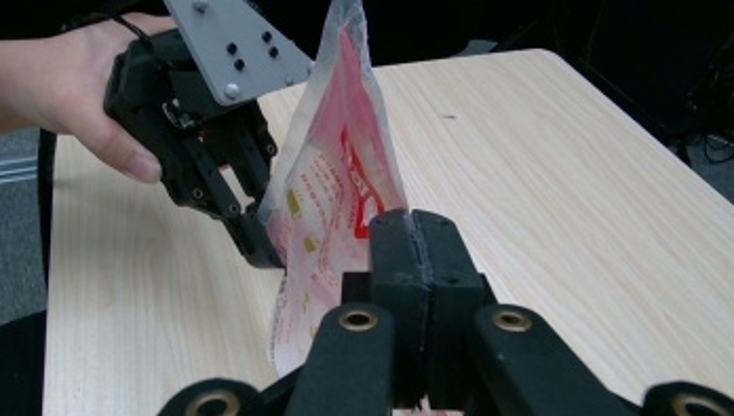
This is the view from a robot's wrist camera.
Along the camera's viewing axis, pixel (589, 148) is 48.4 cm out.
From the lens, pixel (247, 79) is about 20.1 cm away.
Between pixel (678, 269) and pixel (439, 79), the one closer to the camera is pixel (678, 269).
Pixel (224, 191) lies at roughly 25.2 cm from the camera.
